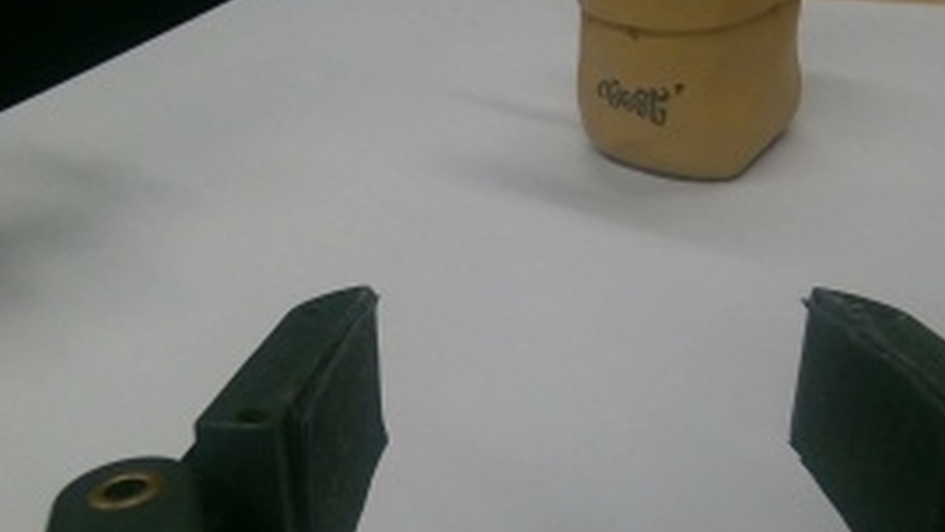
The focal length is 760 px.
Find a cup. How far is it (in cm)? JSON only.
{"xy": [687, 61], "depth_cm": 25.2}
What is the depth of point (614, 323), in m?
0.24
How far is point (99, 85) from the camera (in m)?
0.50
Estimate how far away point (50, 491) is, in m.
0.23
